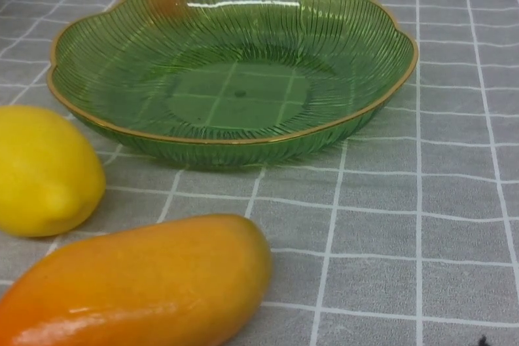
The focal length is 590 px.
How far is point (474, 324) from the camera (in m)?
0.28
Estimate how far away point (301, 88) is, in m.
0.44
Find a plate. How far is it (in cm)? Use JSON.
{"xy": [228, 84], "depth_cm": 44.4}
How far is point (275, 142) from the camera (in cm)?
33.4
